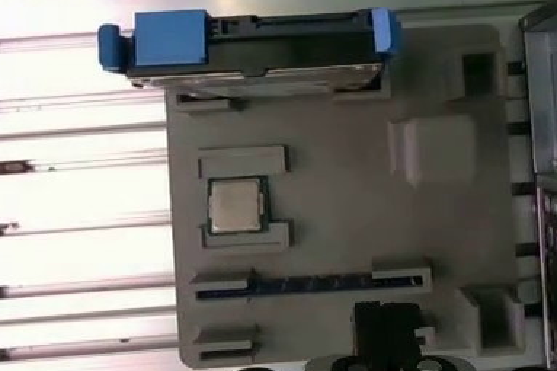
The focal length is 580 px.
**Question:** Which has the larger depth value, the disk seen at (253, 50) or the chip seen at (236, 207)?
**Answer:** The chip sits farther back.

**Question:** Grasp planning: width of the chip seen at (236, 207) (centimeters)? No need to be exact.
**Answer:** It measures about 4cm.

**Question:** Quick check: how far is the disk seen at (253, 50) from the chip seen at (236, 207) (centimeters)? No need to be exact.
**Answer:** roughly 16cm

